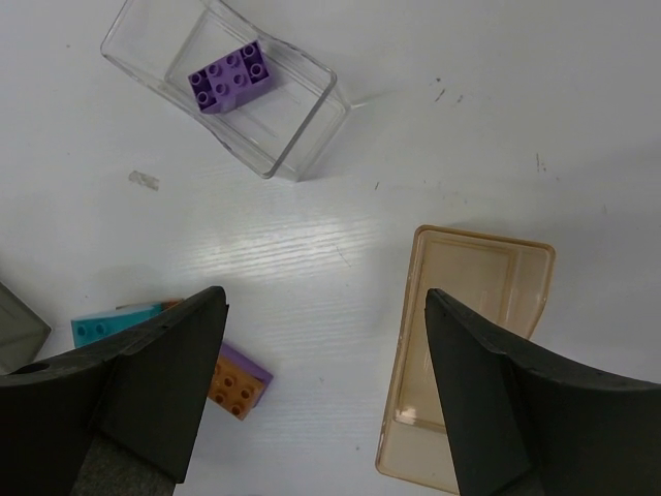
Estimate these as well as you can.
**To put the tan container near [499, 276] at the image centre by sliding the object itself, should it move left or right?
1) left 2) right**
1

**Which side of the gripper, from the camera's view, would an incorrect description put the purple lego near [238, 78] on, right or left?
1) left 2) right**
2

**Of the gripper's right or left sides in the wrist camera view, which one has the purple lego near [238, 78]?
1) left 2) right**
1

